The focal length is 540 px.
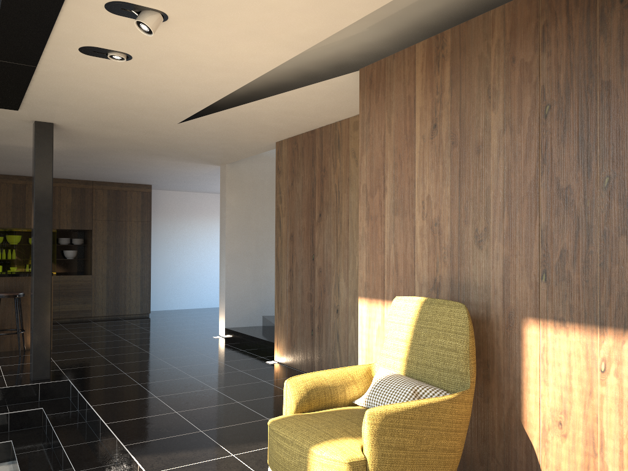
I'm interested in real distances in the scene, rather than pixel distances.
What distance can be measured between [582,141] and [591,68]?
34 centimetres

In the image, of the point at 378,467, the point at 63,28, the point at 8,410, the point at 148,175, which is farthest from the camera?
the point at 148,175

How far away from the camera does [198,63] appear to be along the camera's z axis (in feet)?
12.7

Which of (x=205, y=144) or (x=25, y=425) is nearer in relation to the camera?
(x=25, y=425)

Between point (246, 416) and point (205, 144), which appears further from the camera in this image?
point (205, 144)

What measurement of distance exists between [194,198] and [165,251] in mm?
1412

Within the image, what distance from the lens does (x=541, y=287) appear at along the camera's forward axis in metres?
2.71

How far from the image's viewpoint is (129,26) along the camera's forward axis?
3238 millimetres

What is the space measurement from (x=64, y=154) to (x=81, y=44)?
461 centimetres

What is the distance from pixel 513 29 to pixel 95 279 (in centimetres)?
952

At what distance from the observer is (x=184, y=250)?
12.5 metres

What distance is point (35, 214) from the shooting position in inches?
222

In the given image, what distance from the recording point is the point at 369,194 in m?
3.87

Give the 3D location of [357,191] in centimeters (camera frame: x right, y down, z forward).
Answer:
(43, -50, 531)

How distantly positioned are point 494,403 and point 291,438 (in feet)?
3.80

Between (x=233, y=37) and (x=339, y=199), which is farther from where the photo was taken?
(x=339, y=199)

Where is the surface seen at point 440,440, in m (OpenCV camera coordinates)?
(0.59, 0.92, 2.53)

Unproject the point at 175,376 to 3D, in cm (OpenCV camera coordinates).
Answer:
(-149, 144, 586)

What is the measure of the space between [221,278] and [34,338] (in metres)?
3.31

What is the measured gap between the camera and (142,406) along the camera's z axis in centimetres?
473

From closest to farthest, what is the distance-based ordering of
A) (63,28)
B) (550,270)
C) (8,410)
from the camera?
(550,270)
(63,28)
(8,410)

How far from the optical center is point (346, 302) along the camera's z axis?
545cm

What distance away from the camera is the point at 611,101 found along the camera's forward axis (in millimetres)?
2435
